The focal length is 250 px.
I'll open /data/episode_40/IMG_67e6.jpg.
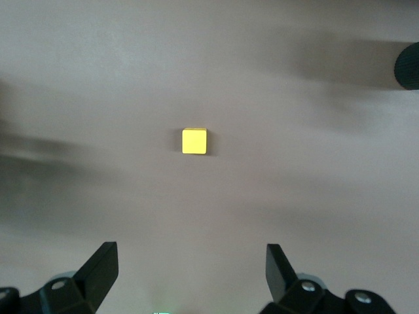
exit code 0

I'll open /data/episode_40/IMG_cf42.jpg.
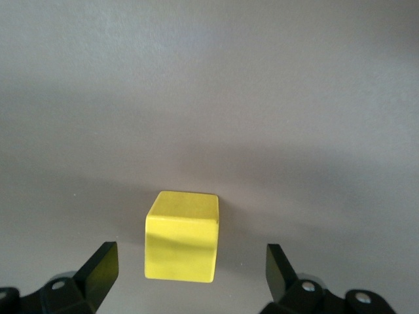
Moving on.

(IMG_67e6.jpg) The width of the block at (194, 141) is 5.5 centimeters.
